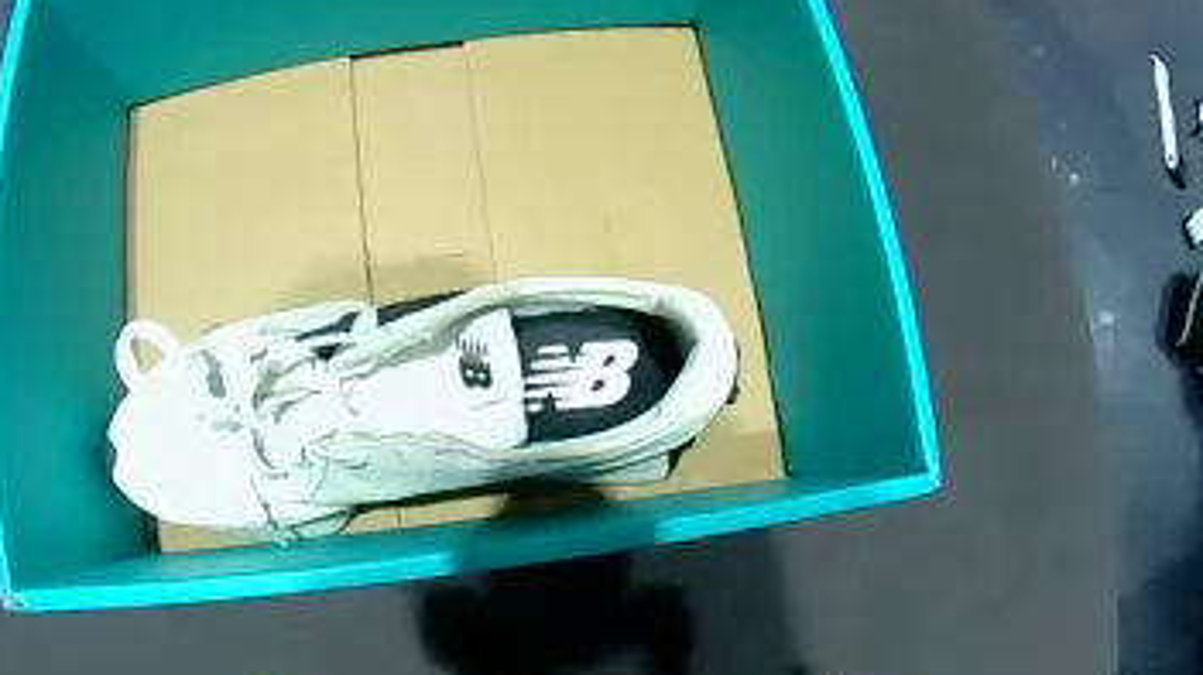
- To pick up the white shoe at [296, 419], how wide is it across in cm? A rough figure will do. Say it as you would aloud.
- seven centimetres
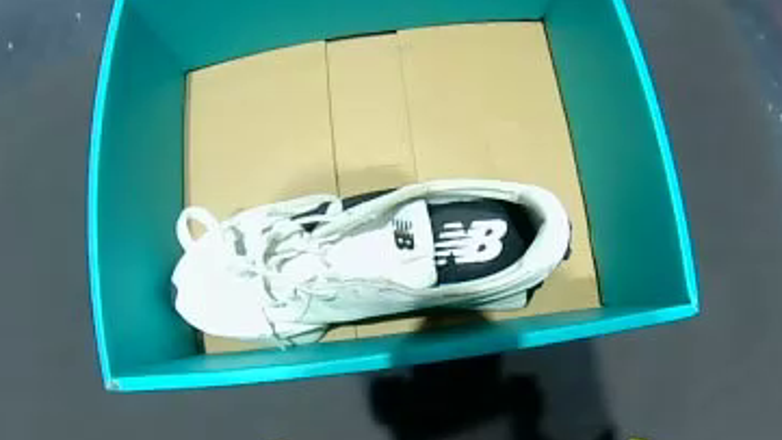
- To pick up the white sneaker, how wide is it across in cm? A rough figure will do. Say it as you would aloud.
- seven centimetres
